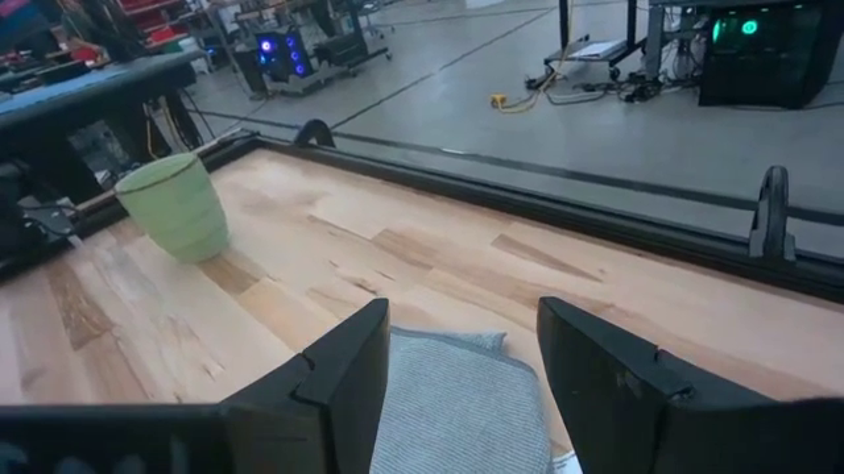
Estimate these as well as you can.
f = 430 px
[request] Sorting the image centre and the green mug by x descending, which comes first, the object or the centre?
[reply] the centre
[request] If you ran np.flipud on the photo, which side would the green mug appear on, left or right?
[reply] left
